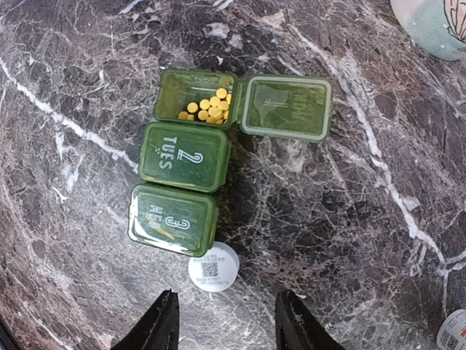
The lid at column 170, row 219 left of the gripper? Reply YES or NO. YES
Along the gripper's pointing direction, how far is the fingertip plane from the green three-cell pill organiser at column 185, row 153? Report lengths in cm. 4.1
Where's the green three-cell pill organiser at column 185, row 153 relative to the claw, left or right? left
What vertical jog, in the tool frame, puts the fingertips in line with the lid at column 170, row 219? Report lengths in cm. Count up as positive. 2.3
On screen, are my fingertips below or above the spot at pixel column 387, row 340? above
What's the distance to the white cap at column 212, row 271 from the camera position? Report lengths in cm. 12.0
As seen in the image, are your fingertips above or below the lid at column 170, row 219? below
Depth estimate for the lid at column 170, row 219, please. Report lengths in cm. 10.8
